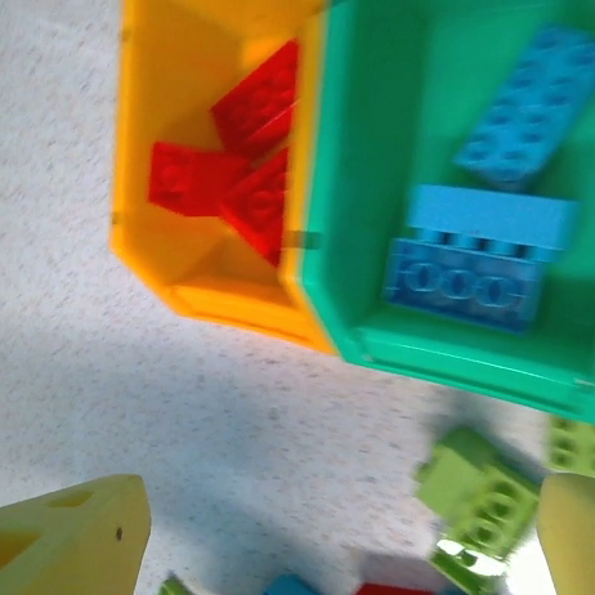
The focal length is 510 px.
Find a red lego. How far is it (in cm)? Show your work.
Pixel: (191, 178)
Edges: (150, 175), (228, 188)
Span in pixels = sqrt((228 - 150)^2 + (188 - 175)^2) = 79 px
Physical span: about 4.0 cm
Distance = focal length * physical span / span in pixels = 510 * 4.0 / 79 = 25.8 cm
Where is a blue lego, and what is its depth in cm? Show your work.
Pixel: (559, 71)
Edges: (504, 85), (568, 128)
Span in pixels = sqrt((568 - 504)^2 + (128 - 85)^2) = 77 px
Physical span: about 3.2 cm
Distance = focal length * physical span / span in pixels = 510 * 3.2 / 77 = 21.2 cm
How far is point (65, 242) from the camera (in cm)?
41.5
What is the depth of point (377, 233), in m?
0.227
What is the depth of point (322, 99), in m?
0.188
